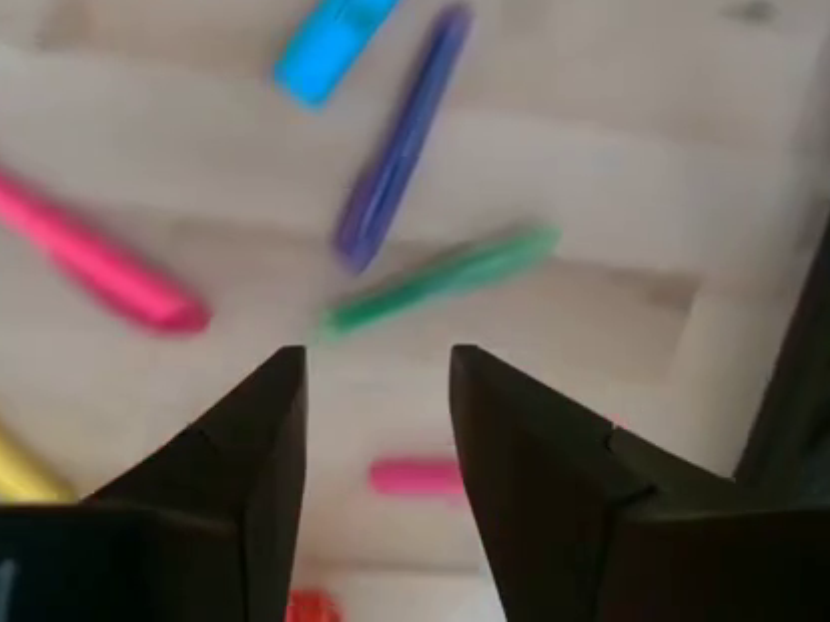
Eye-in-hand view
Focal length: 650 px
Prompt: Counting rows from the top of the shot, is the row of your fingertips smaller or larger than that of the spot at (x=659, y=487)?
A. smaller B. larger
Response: A

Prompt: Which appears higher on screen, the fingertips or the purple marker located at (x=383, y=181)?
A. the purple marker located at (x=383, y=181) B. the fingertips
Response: A

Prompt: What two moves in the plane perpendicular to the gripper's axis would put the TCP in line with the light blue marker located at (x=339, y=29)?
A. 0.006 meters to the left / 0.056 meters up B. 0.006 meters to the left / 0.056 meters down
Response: A

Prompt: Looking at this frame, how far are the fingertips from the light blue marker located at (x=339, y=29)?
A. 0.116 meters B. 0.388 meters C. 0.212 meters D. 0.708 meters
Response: A

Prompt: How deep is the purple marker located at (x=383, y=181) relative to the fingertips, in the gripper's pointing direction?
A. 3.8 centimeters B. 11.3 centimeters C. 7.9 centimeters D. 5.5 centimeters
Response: B

